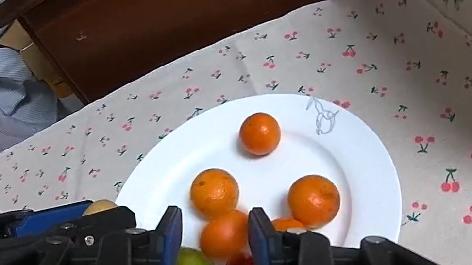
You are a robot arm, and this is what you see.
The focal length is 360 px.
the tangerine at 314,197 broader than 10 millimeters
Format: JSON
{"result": true}

